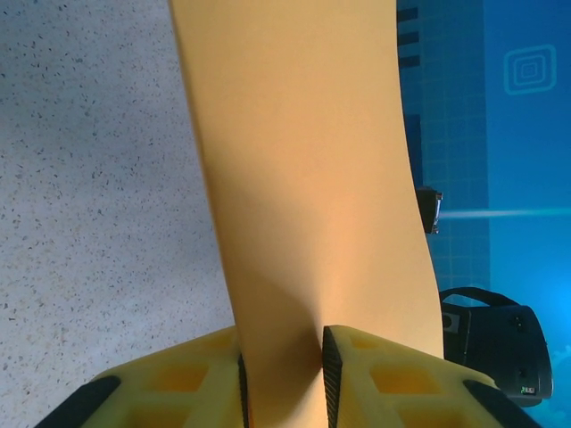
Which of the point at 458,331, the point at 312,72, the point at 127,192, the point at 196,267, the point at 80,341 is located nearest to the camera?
the point at 312,72

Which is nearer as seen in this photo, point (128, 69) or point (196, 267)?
point (128, 69)

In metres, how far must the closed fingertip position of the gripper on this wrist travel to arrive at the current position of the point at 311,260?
0.022

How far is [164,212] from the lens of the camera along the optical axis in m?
0.390

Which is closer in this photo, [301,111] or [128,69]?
[301,111]

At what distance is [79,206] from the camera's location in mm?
285

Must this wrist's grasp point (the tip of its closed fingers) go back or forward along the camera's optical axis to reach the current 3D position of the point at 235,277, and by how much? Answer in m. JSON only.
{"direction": "back", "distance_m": 0.017}

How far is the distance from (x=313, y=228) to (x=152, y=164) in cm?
32.2

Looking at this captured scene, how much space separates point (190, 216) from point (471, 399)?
1.348 ft

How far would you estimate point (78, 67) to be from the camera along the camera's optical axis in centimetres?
29.0

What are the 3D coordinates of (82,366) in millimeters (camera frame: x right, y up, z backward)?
(-166, -125, -281)

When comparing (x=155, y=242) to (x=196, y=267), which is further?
(x=196, y=267)

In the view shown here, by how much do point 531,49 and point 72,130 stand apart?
685 millimetres

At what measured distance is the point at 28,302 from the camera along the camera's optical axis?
0.243 meters

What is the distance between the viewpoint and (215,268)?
49.2 cm

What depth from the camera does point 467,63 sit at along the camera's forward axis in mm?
608

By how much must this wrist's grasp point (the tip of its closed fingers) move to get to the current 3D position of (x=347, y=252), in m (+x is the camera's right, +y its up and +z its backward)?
(0.018, 0.022, -0.013)

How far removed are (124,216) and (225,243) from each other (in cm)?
29.5

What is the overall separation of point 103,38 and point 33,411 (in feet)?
1.012

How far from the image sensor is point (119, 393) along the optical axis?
5.8 cm

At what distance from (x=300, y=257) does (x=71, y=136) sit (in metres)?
0.271

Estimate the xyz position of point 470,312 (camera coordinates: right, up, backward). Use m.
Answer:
(0.119, -0.064, -0.222)

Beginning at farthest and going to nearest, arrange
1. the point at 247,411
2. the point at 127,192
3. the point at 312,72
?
the point at 127,192
the point at 312,72
the point at 247,411

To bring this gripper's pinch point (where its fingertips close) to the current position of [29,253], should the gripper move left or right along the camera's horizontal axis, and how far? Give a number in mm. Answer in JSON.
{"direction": "left", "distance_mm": 184}

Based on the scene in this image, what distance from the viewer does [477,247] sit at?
62.2cm

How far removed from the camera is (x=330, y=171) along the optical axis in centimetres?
10.2

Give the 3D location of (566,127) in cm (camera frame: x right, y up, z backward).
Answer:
(45.8, 14.1, -56.1)
